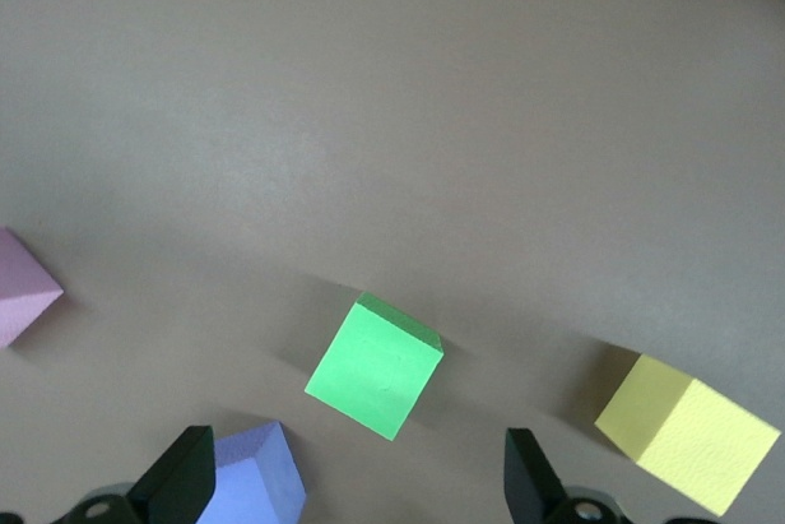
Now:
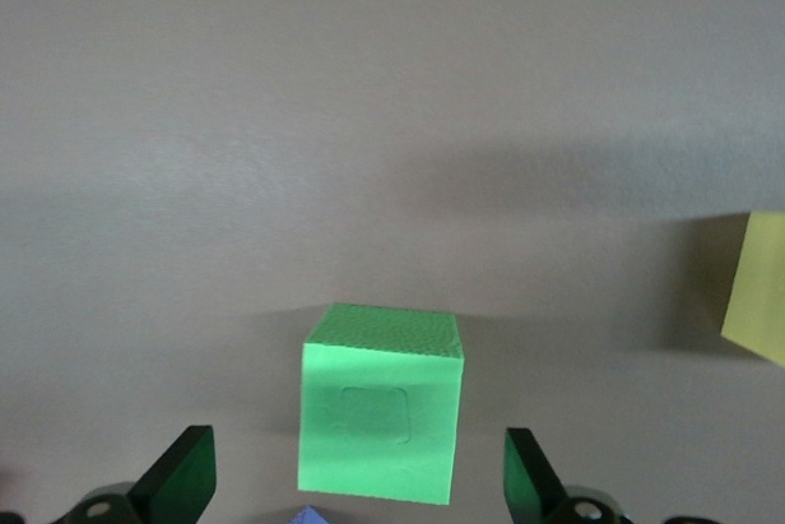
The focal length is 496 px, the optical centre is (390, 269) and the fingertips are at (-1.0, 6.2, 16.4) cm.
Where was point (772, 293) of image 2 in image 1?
[637, 409]
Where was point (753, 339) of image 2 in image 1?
[616, 434]
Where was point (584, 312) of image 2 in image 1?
[518, 370]
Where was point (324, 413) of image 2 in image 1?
[344, 351]
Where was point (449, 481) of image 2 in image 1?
[399, 426]
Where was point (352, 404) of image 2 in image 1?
[364, 353]
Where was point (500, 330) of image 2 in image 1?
[462, 357]
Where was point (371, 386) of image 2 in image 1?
[381, 346]
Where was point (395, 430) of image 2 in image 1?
[382, 380]
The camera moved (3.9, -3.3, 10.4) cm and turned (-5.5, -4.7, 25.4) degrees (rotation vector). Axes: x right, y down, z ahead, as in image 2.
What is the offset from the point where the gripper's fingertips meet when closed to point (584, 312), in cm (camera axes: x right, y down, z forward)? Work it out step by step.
In image 1: (518, 370)
Lens distortion: small
With the camera's turn undone = (518, 370) rotated by (5.5, 4.7, -25.4) degrees = (581, 250)
Shift in y = 250 − 312 = -62 px
Pixels from centre = 250 − 269 = -19 px
Depth = (focal length × move down − pixels from centre × move ahead) ÷ shift = (496 × (-3.3) − (-19) × 10.4) ÷ (-62) = (-1636.8 − (-197.6)) ÷ (-62) = -1439.2 ÷ (-62) = 23.2 cm
Right of the camera = (x − centre x) × depth ÷ focal length = (584 − 390) × 23.2 ÷ 496 = 9.1 cm
Down from the camera = (y − centre y) × depth ÷ focal length = (312 − 269) × 23.2 ÷ 496 = 2.0 cm
Offset = (right, down, depth) − fingertips = (9.1, 2.0, 23.2) − (-1.0, 6.2, 16.4) = (10.1, -4.2, 6.8) cm
If I closed now, would that point be between the fingertips? no
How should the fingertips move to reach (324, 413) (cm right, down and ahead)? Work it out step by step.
In image 1: (344, 351)
Lens distortion: small
With the camera's turn undone = (344, 351) rotated by (5.5, 4.7, -25.4) degrees = (413, 307)
Shift in y = 307 − 413 = -106 px
Pixels from centre = 307 − 269 = 38 px
Depth = (focal length × move down − pixels from centre × move ahead) ÷ shift = (496 × (-3.3) − 38 × 10.4) ÷ (-106) = (-1636.8 − 395.2) ÷ (-106) = -2032 ÷ (-106) = 19.2 cm
Right of the camera = (x − centre x) × depth ÷ focal length = (324 − 390) × 19.2 ÷ 496 = -2.6 cm
Down from the camera = (y − centre y) × depth ÷ focal length = (413 − 269) × 19.2 ÷ 496 = 5.6 cm
Offset = (right, down, depth) − fingertips = (-2.6, 5.6, 19.2) − (-1.0, 6.2, 16.4) = (-1.6, -0.6, 2.8) cm
If I closed now, would that point be between the fingertips? no
